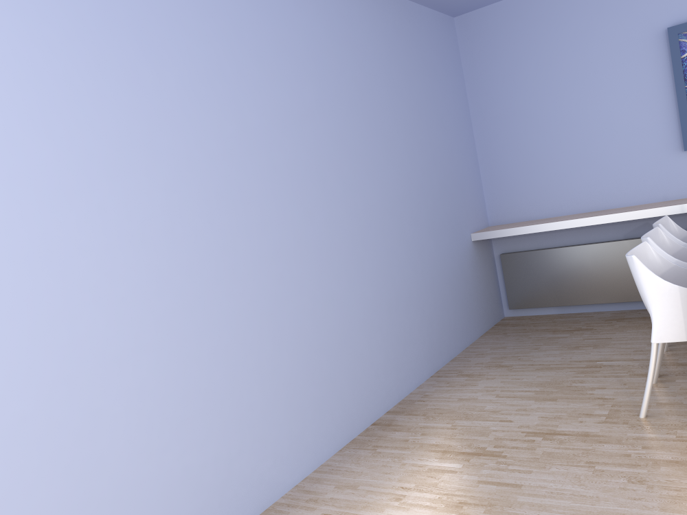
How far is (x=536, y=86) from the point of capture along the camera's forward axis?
506cm

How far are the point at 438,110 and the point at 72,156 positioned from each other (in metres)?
3.29

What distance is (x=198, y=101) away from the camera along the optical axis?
2681mm

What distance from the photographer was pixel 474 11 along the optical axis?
5.23 m

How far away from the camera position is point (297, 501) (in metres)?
2.77

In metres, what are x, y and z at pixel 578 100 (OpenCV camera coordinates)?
(1.89, -1.26, 4.91)

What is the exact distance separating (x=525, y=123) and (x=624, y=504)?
3.59 meters

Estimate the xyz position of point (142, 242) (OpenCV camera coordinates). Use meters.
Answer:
(-0.78, -0.06, 2.35)

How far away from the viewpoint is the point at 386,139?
13.4 feet

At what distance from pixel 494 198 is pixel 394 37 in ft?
5.88

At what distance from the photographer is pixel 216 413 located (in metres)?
2.57

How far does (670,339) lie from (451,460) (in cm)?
117

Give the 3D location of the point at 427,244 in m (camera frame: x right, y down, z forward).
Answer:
(0.61, -0.10, 4.41)

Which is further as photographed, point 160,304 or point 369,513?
point 369,513

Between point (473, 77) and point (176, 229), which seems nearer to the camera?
point (176, 229)

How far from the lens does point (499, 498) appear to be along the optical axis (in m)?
2.46

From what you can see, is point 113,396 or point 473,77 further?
point 473,77

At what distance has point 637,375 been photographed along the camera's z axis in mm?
3516

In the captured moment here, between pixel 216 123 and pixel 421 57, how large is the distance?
2.44 m

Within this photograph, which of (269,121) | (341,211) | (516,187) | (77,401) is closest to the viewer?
(77,401)

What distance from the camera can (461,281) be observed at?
4837 mm

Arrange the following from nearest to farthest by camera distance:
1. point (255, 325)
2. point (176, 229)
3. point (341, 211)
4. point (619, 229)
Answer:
1. point (176, 229)
2. point (255, 325)
3. point (341, 211)
4. point (619, 229)

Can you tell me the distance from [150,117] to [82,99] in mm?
298
